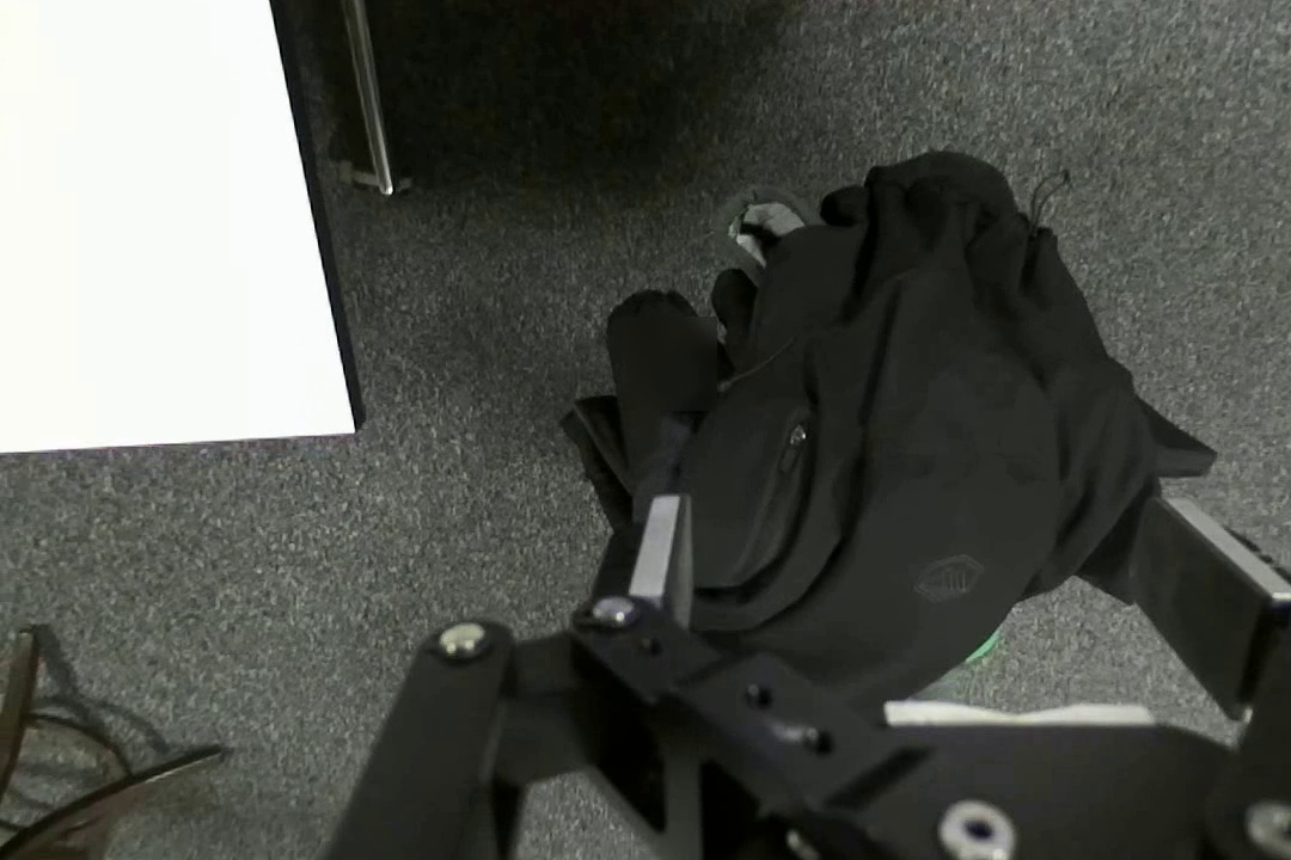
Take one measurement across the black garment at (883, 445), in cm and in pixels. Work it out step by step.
Actual size ≈ 32.7 cm
Edge pixels: (764, 280), (1005, 613)
Size in pixels = √((1005 − 764)² + (613 − 280)²) = 411 px
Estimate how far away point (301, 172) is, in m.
0.499
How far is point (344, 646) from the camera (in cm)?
146.1
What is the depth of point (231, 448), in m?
1.292
